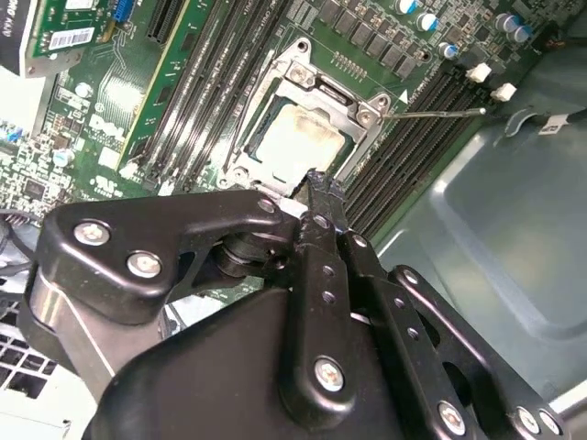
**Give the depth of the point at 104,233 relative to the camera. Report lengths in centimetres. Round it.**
7

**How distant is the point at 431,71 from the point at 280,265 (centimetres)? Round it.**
16

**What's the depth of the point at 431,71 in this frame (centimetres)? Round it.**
20

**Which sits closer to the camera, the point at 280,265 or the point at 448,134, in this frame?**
point at 280,265

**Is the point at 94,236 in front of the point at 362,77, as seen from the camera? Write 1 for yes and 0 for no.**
1

